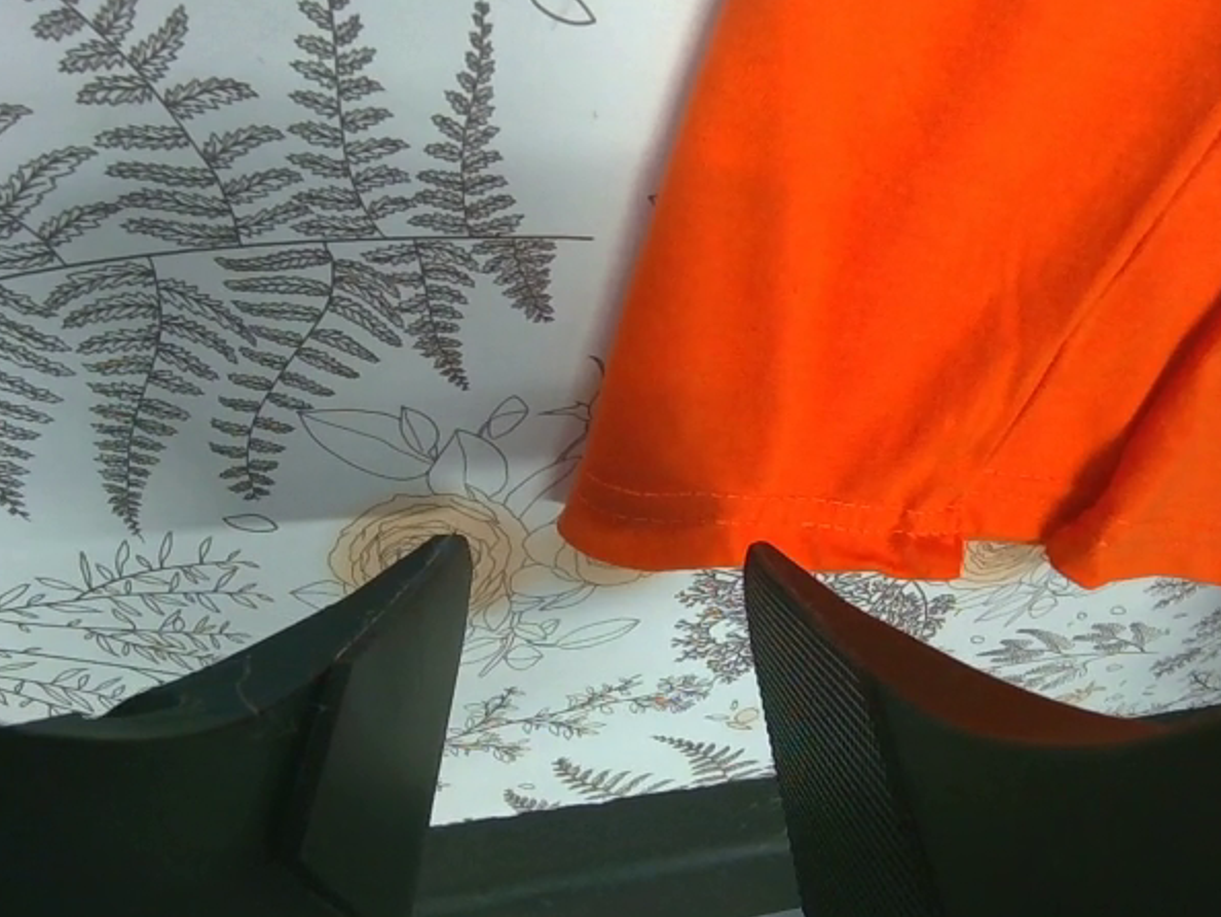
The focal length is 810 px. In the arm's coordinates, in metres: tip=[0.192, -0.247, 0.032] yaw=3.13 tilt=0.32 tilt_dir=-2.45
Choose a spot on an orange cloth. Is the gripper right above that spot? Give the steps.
Orange cloth: pixel (954, 299)
Where the gripper would land: (589, 529)
Error right in the image ≈ 0.070 m
Error up in the image ≈ 0.039 m
Image right, in the arm's axes = (cos(yaw), sin(yaw)) = (cos(3.13), sin(3.13)) = (-1.000, 0.012)
Image up, in the arm's axes = (-sin(yaw), cos(yaw)) = (-0.012, -1.000)
Move = error right × image right + error up × image up = 0.070 × (-1.000, 0.012) + 0.039 × (-0.012, -1.000) = (-0.070, -0.038) m
Target = tip + move = (0.192, -0.247) + (-0.070, -0.038) = (0.122, -0.285) m
Distance to move = √((-0.070)² + (-0.038)²) = 0.080 m
Lined up (within 0.02 m)? 0.080 ≥ 0.02, so no
